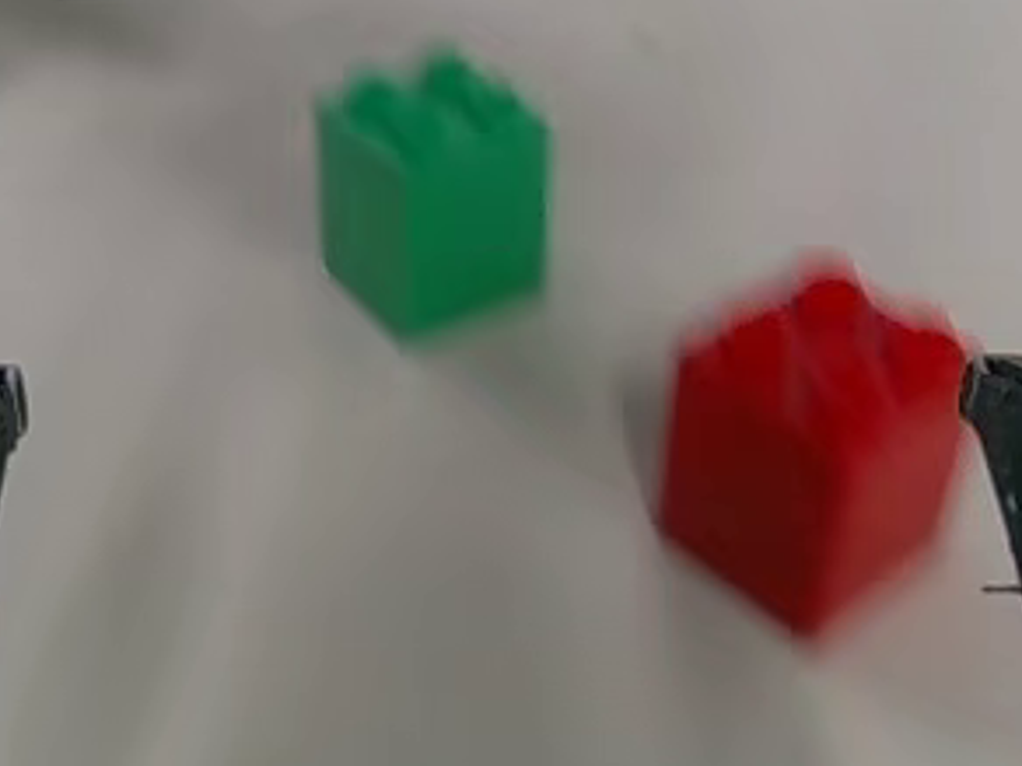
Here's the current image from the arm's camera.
The distance of the red cube at [817, 407] from the green cube at [435, 152] is about 8.4 cm.
For the red cube at [817, 407], the width is 4.6 cm.
The physical width of the green cube at [435, 152] comes out to 4.3 cm.
The z-distance from the camera to the green cube at [435, 152] is 23.6 cm.
